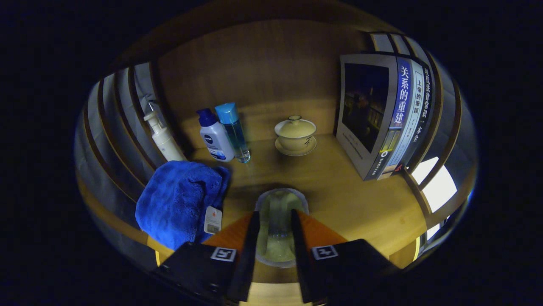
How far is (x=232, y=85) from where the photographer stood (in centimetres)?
26.5

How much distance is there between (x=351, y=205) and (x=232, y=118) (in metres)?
0.266

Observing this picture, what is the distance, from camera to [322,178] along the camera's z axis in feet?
0.815

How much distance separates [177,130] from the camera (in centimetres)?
33.9

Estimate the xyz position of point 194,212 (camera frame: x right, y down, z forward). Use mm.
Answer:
(-107, 82, 149)

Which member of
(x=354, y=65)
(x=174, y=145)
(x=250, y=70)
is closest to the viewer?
(x=354, y=65)

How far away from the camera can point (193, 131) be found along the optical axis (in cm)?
34.8

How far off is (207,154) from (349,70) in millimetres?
419

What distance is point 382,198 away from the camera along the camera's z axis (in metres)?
0.184

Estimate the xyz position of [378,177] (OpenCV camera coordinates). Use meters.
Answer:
(0.199, 0.042, 0.211)

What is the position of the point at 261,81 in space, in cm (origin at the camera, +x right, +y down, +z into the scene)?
(-3.0, -19.4, 26.1)

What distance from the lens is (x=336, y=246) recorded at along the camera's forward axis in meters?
0.063

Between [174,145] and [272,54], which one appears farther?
[174,145]

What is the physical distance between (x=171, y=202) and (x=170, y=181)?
2.23 inches

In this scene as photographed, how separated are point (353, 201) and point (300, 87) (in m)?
0.286

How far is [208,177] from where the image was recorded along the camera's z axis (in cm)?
18.9

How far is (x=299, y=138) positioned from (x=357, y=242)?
0.222 meters

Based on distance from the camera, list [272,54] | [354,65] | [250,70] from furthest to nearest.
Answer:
[250,70] > [272,54] > [354,65]

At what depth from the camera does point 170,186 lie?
180 mm

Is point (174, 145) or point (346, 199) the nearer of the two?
point (346, 199)

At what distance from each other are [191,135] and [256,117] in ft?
0.689

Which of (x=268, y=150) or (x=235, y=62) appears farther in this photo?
(x=268, y=150)

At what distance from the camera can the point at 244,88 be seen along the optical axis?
27.2 centimetres
